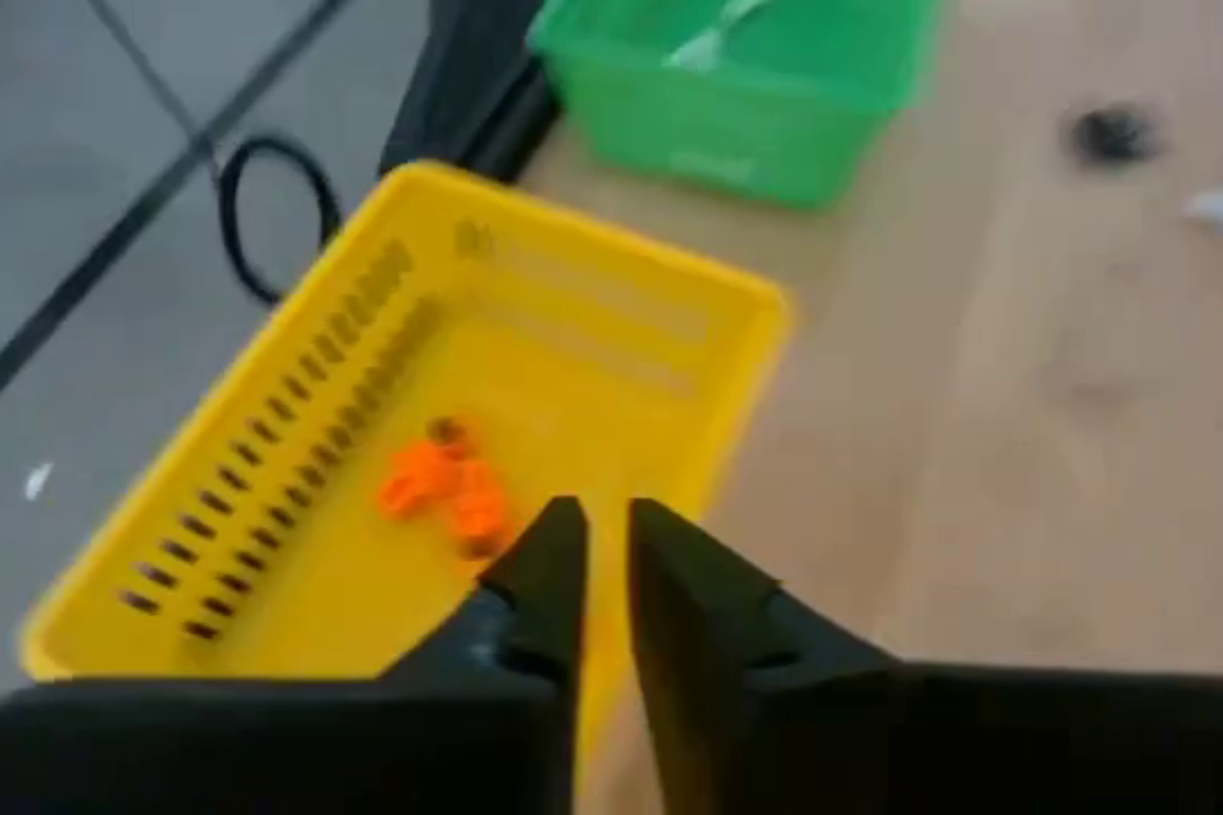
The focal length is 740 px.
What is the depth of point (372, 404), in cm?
22.1
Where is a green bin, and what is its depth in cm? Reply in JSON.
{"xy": [759, 125], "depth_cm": 22.7}
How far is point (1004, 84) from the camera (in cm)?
26.6
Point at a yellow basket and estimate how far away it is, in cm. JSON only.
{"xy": [488, 309], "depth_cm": 23.0}
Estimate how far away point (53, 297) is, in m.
1.38
